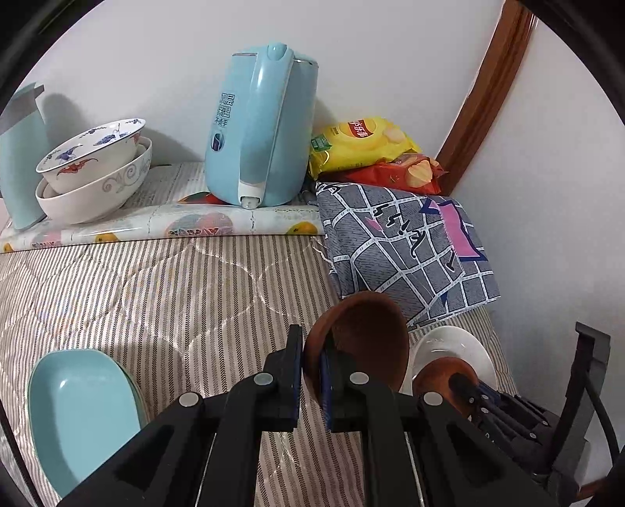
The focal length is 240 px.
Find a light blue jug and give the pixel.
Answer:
[20, 156]

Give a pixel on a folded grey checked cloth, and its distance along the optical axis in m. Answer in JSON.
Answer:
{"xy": [406, 250], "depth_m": 0.273}

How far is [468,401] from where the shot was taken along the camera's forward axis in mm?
148

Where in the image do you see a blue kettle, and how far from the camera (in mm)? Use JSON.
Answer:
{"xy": [262, 129], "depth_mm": 174}

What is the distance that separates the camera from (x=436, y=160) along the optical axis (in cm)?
47.8

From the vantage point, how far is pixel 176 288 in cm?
21.7

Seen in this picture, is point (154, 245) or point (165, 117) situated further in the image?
point (165, 117)

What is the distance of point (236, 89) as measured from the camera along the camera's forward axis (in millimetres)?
195

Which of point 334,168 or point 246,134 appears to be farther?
point 334,168

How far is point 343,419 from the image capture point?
63 millimetres

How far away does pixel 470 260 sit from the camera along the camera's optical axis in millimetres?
304

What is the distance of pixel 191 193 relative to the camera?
305 mm

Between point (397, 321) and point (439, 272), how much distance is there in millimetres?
196

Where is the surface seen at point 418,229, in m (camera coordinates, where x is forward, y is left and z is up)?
(0.288, -0.143, 0.055)

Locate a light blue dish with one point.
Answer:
(78, 406)

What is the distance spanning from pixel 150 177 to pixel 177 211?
0.501 feet

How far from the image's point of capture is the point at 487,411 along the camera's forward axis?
0.120 metres

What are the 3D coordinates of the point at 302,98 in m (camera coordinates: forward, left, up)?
(0.222, 0.007, 0.197)

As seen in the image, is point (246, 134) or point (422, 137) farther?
point (422, 137)

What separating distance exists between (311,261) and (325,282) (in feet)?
0.097

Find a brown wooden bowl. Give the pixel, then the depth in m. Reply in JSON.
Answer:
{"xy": [363, 335], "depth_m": 0.134}

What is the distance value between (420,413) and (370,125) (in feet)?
1.296
